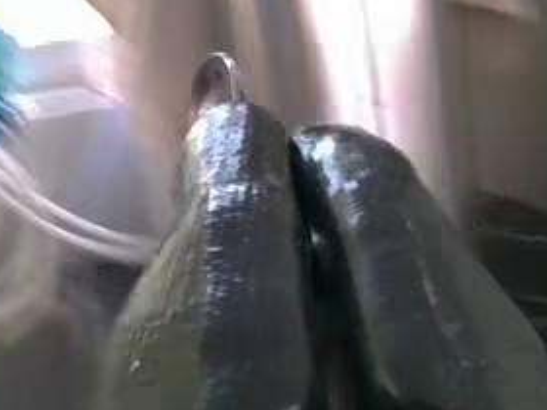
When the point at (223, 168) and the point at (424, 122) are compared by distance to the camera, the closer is the point at (223, 168).
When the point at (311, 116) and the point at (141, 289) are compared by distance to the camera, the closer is the point at (141, 289).
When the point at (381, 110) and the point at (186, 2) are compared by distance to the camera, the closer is the point at (381, 110).
